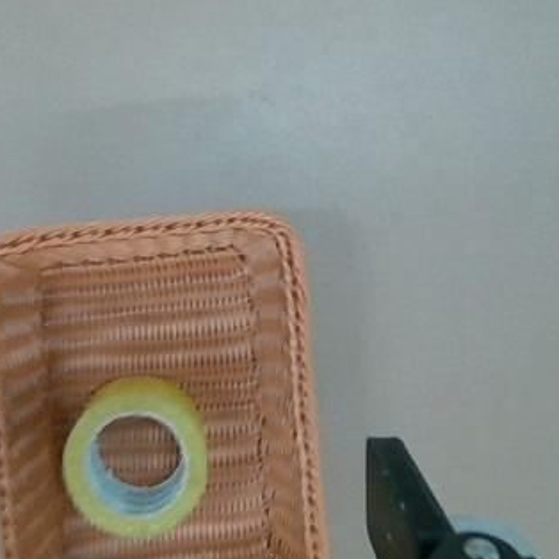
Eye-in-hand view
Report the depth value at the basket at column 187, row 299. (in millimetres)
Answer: 566 mm
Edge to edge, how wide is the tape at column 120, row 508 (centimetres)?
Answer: 10.8 cm
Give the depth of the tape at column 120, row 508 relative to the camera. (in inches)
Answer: 20.6 in
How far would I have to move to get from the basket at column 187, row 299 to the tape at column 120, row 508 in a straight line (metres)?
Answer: 0.167 m
